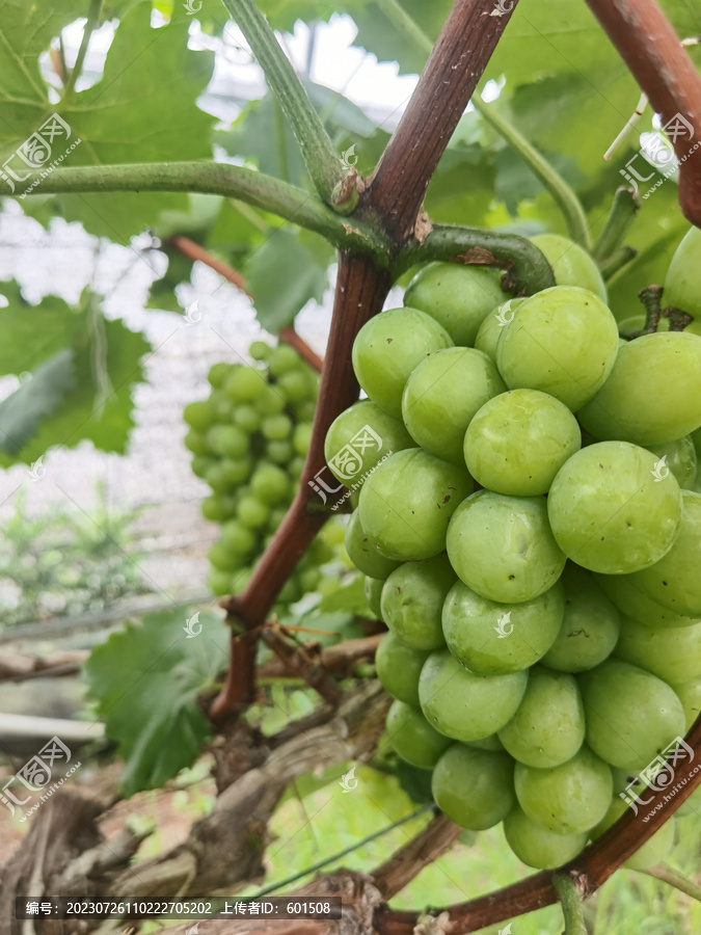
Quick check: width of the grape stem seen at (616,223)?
0.6cm.
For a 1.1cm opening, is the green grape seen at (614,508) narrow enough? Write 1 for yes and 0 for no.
0
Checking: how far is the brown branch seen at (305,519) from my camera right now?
25.8cm.
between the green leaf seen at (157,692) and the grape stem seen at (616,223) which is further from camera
The green leaf.
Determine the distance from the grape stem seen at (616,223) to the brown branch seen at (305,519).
11.4cm.
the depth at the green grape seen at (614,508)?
18.2cm.
